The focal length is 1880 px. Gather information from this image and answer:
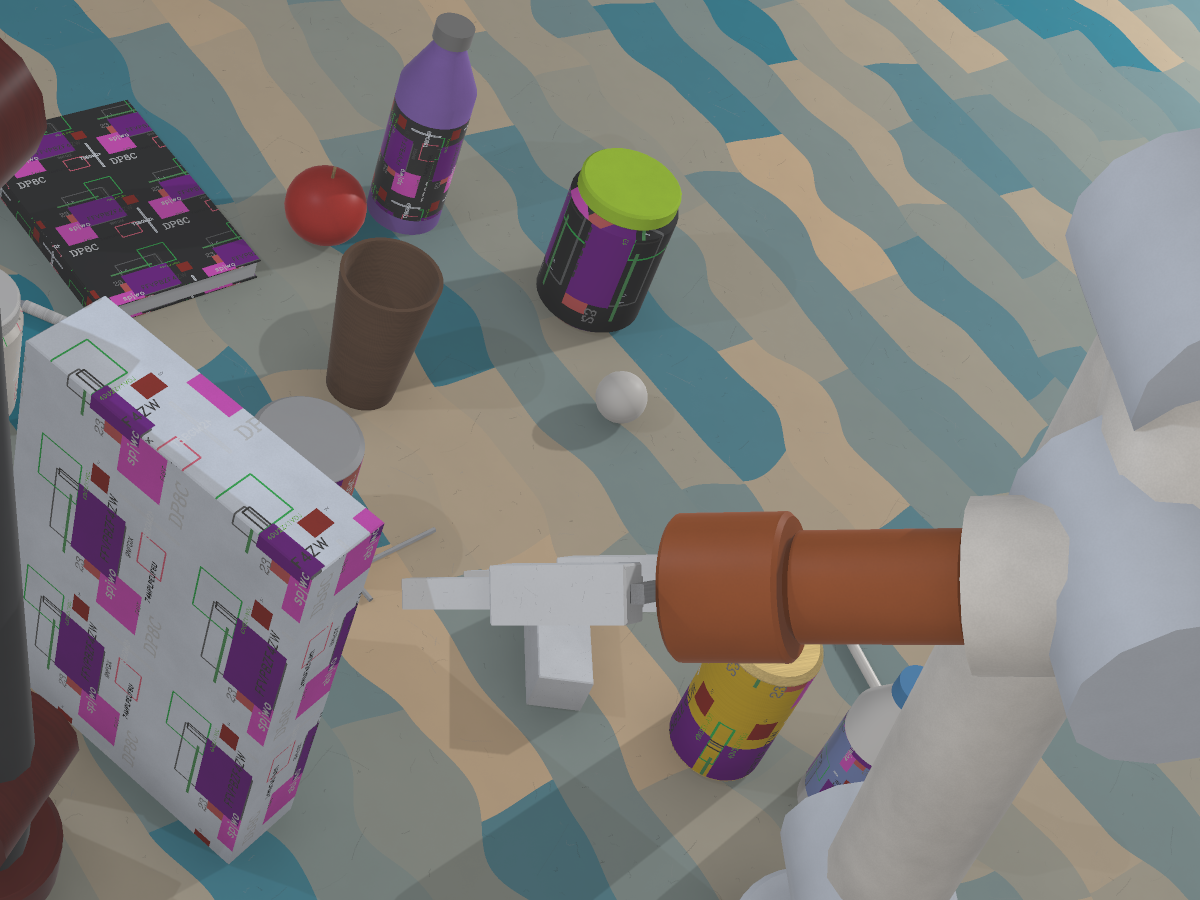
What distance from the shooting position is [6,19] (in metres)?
1.540

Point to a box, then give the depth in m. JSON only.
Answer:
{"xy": [179, 574], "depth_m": 0.976}

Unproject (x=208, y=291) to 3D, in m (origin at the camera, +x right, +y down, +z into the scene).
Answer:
(-0.292, -0.118, 1.404)

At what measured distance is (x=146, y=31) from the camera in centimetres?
158.1

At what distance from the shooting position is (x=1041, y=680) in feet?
2.828

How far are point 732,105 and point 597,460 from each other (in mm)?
496

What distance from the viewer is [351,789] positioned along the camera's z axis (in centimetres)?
116.4

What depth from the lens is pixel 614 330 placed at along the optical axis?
4.906 feet

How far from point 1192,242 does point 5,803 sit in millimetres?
640

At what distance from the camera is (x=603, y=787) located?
121.8 centimetres

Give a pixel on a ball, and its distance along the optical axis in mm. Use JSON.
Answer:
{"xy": [621, 397], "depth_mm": 1410}

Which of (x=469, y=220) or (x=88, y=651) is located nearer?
(x=88, y=651)

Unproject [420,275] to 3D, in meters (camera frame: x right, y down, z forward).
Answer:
(-0.128, -0.124, 1.338)

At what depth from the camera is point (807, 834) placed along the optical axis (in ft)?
3.563

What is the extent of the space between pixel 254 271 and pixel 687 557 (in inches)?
29.43

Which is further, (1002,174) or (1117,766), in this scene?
(1002,174)

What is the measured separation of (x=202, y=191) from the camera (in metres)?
1.447

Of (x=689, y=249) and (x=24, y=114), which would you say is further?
(x=689, y=249)

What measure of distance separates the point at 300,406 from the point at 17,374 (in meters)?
0.201
